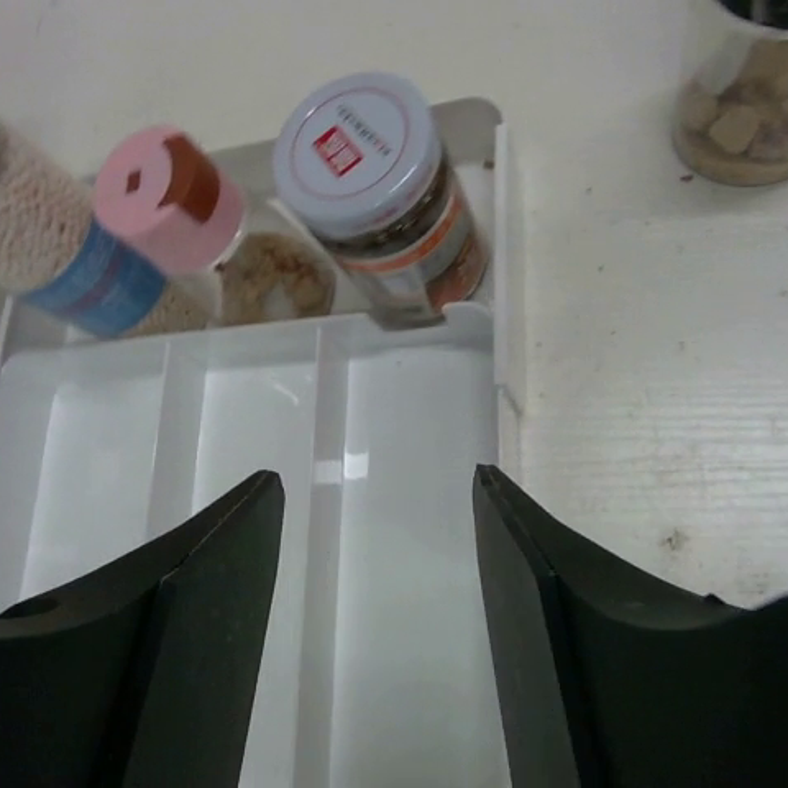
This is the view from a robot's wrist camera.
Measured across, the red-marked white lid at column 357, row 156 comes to 6cm.
